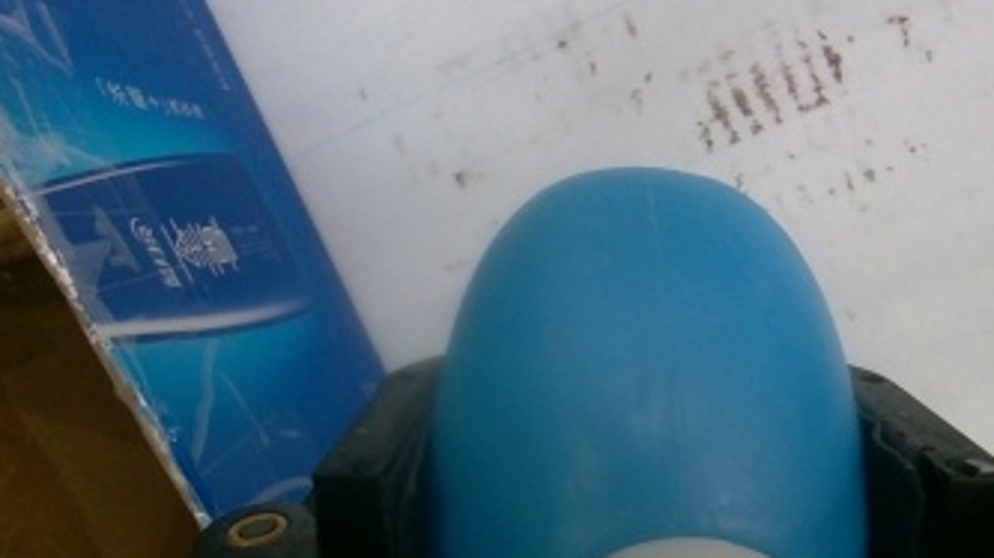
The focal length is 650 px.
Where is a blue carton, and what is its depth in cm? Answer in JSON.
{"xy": [94, 88], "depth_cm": 18.6}
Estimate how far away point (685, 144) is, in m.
0.31
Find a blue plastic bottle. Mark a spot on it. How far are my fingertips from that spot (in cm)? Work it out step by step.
Where the fingertips would meet: at (622, 401), depth ~ 11.4 cm
Blue plastic bottle: at (643, 410), depth ~ 7.5 cm
Ahead = object depth - fingertip depth = 7.5 - 11.4 = -3.9 cm
Right of the fingertips ~ -0.1 cm
Down from the fingertips ~ -0.1 cm
Straight-line distance = sqrt(ahead**2 + right**2 + down**2) = sqrt((-3.9)**2 + (-0.1)**2 + (-0.1)**2) = 3.9 cm
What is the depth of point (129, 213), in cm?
18.1
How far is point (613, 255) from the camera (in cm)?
8.6
